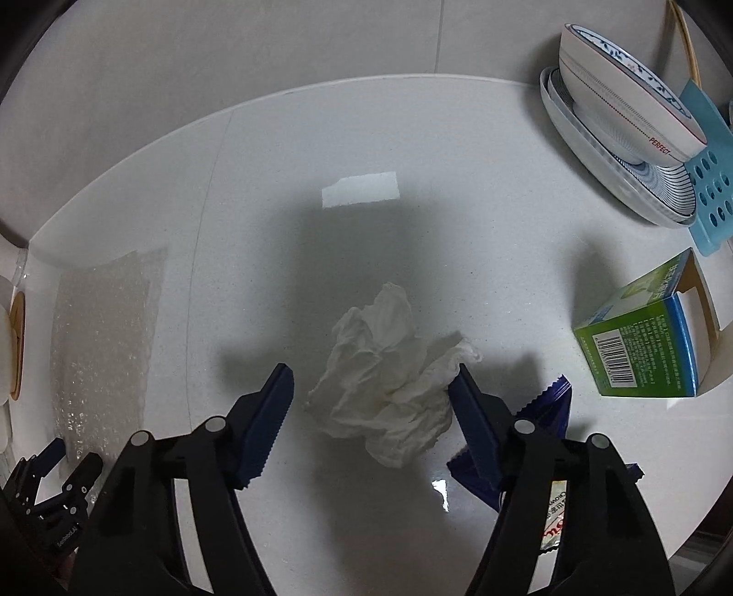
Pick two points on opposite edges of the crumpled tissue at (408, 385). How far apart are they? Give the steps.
True span ≈ 5.2 cm
Edges: (334, 345), (451, 408)
Span in pixels = √((451 - 334)² + (408 - 345)²) = 133 px
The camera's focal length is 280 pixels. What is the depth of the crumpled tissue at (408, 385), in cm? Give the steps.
Depth = focal length × true span / span in pixels = 280 × 5.2 / 133 = 10.9 cm
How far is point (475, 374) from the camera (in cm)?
13.1
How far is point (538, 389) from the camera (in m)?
0.13
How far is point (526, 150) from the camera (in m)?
0.17
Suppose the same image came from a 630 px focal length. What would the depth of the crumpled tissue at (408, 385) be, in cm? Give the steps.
Depth = focal length × true span / span in pixels = 630 × 5.2 / 133 = 24.6 cm
